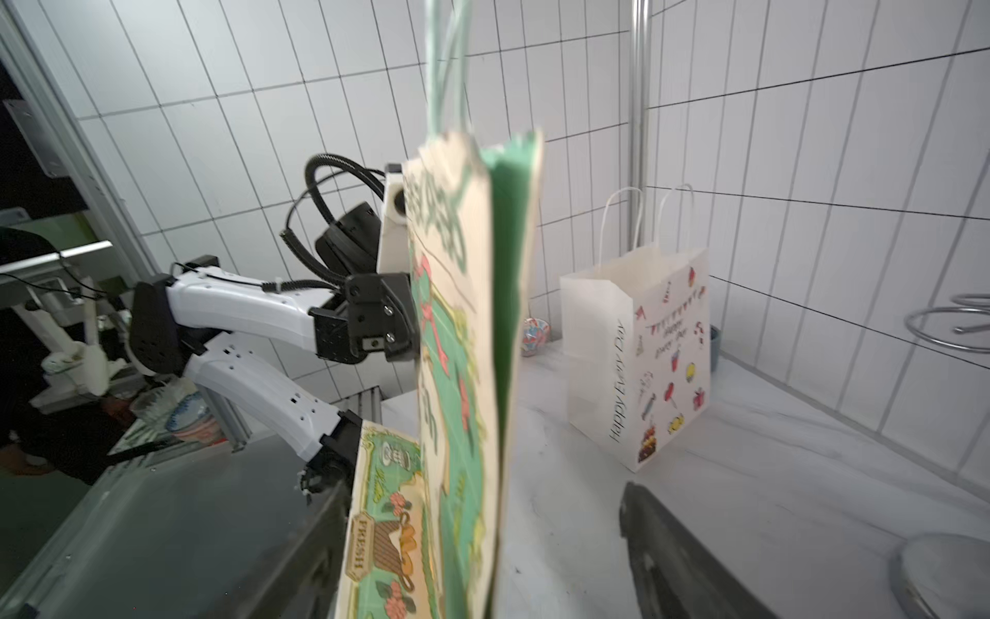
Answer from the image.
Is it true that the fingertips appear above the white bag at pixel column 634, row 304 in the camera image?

No.

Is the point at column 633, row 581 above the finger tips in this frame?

No.

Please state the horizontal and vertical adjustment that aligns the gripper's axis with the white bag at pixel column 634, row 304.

18.3 centimeters right, then 9.4 centimeters down.

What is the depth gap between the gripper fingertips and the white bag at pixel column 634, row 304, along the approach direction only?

About 31.7 centimeters.

